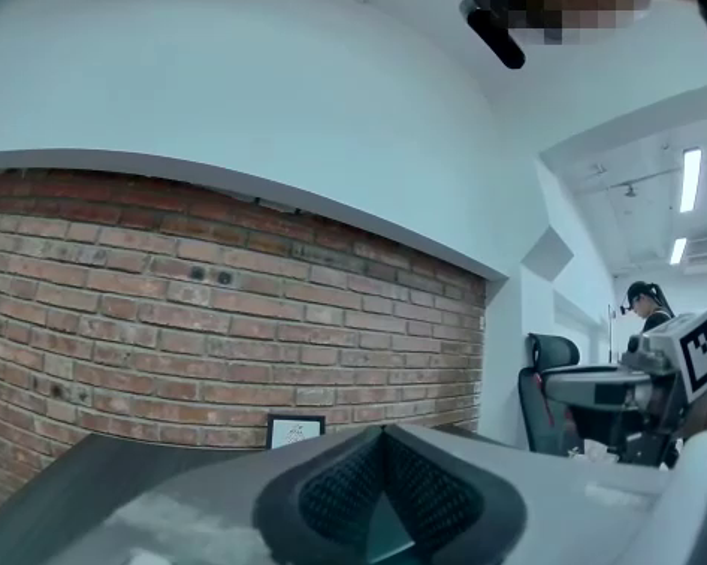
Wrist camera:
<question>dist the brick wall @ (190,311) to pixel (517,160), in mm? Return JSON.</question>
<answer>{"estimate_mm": 1469}</answer>
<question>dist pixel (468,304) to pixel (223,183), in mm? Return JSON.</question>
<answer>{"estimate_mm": 988}</answer>
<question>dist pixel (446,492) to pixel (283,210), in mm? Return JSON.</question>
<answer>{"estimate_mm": 691}</answer>
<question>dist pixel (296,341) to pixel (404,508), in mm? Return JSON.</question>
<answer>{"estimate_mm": 553}</answer>
